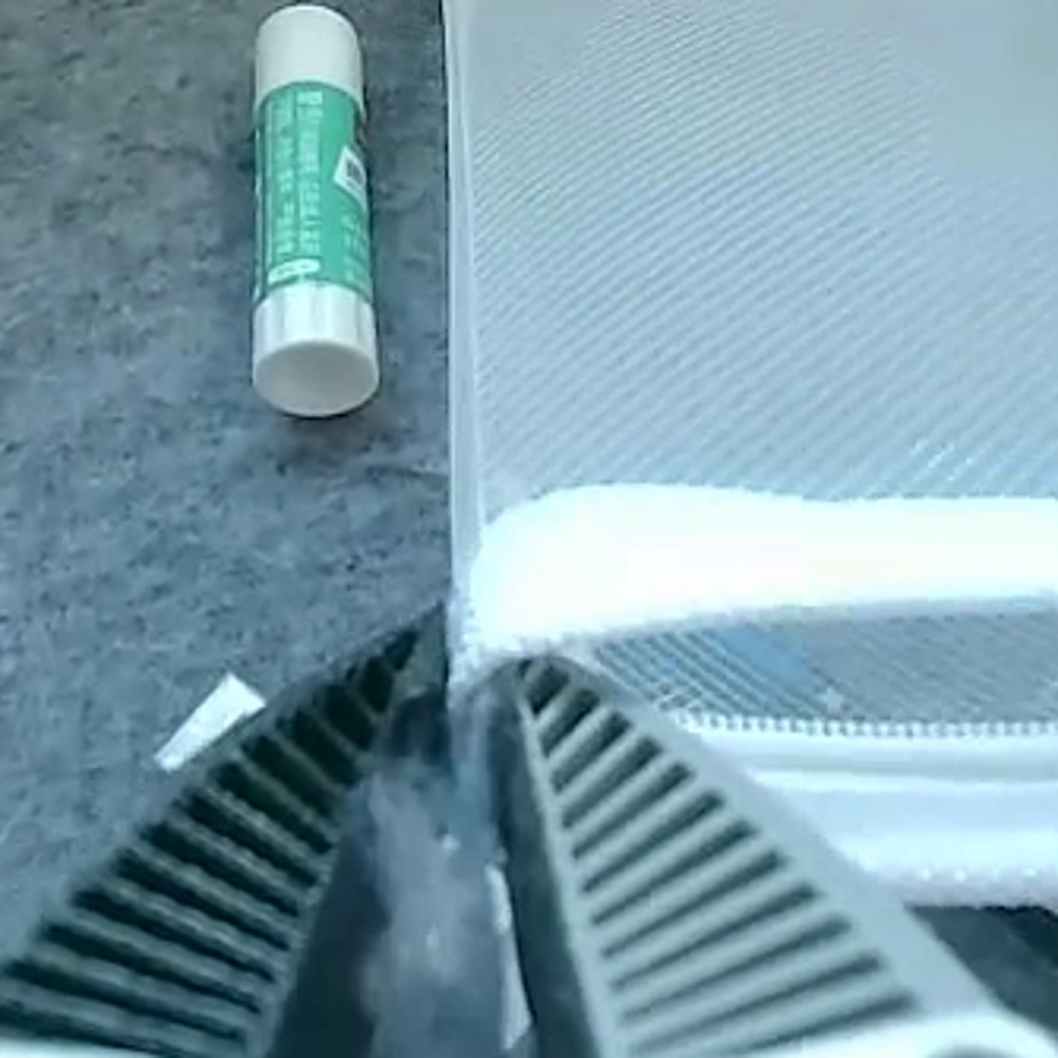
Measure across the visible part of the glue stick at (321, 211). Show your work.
Physical size ~ 1.8 cm
Edge pixels: (260, 211), (367, 211)
Apparent size = 367 - 260 = 107 px
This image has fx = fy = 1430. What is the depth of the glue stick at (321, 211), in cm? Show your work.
Distance from the camera = focal length * physical size / apparent size = 1430 * 1.8 / 107 = 24.1 cm
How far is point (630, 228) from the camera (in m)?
0.24
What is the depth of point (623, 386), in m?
0.22
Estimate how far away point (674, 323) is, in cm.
22.7
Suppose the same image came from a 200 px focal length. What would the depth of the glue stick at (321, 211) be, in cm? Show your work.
Distance from the camera = focal length * physical size / apparent size = 200 * 1.8 / 107 = 3.4 cm
